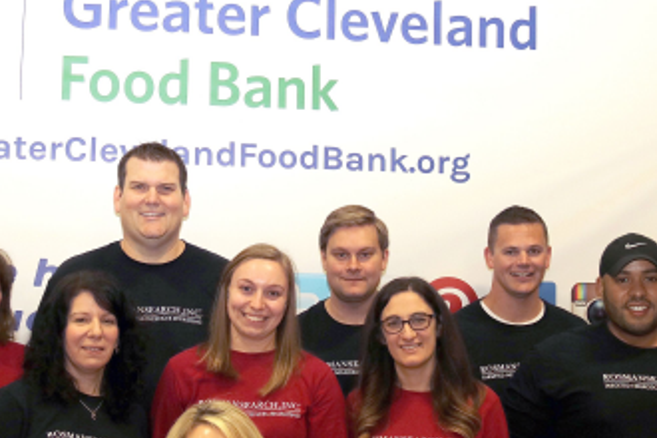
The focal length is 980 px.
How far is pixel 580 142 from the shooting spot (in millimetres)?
3788

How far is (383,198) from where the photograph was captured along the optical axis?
365cm

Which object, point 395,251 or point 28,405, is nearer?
point 28,405

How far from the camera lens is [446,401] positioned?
8.39 feet

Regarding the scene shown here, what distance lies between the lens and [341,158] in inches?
143

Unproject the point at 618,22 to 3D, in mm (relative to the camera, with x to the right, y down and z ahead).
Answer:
(1110, -753, 3871)

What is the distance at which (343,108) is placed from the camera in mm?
3658

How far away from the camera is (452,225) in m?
3.69

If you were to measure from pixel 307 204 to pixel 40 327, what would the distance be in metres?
1.37

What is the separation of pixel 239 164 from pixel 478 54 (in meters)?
1.00

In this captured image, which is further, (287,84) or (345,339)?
(287,84)

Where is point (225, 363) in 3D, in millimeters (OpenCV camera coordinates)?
(-265, 373, 2510)

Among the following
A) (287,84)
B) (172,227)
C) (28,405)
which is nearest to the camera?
(28,405)

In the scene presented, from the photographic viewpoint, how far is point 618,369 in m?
2.71

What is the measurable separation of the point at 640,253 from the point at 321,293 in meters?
1.19

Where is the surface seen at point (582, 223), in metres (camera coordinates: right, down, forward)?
(0.95, 0.02, 3.75)

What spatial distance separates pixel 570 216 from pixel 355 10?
3.66ft

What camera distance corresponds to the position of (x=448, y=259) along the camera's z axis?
3676 mm

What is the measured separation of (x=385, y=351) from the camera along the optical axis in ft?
8.73

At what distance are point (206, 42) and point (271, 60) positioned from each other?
252 millimetres

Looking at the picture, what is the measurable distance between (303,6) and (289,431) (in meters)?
1.80

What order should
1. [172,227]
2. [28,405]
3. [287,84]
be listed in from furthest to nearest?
1. [287,84]
2. [172,227]
3. [28,405]
